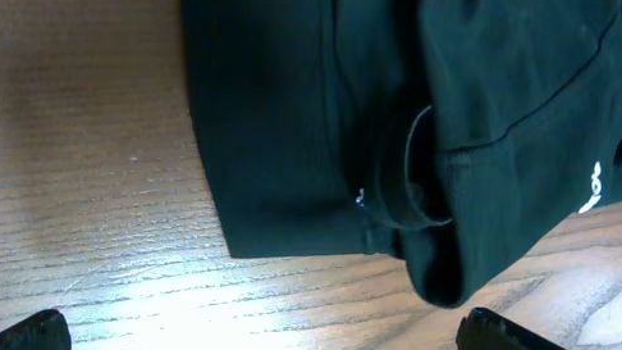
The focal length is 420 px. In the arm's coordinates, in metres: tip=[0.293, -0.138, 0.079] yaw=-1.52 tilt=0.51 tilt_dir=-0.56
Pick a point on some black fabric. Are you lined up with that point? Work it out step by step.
Black fabric: pixel (431, 89)
Where the gripper would land: (199, 252)
Gap right in the picture ≈ 0.103 m
Gap up in the picture ≈ 0.073 m
Picture right, in the arm's axes = (cos(yaw), sin(yaw)) = (cos(-1.52), sin(-1.52)) = (0.051, -0.999)
Picture up, in the arm's axes = (-sin(yaw), cos(yaw)) = (0.999, 0.051)
Move = gap right * picture right + gap up * picture up = 0.103 * (0.051, -0.999) + 0.073 * (0.999, 0.051) = (0.078, -0.099) m
Target = tip + move = (0.293, -0.138) + (0.078, -0.099) = (0.371, -0.237) m
Distance to move = sqrt(0.078^2 + (-0.099)^2) = 0.126 m
Lined up (within 0.02 m)? 0.126 >= 0.02, so no
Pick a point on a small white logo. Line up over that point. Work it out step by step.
Small white logo: pixel (597, 171)
Where the gripper would land: (199, 252)
Gap right in the picture ≈ 0.212 m
Gap up in the picture ≈ 0.036 m
Picture right, in the arm's axes = (cos(yaw), sin(yaw)) = (cos(-1.52), sin(-1.52)) = (0.051, -0.999)
Picture up, in the arm's axes = (-sin(yaw), cos(yaw)) = (0.999, 0.051)
Move = gap right * picture right + gap up * picture up = 0.212 * (0.051, -0.999) + 0.036 * (0.999, 0.051) = (0.047, -0.210) m
Target = tip + move = (0.293, -0.138) + (0.047, -0.210) = (0.340, -0.348) m
Distance to move = sqrt(0.047^2 + (-0.210)^2) = 0.215 m
Lined up before moving (within 0.02 m)? 0.215 >= 0.02, so no
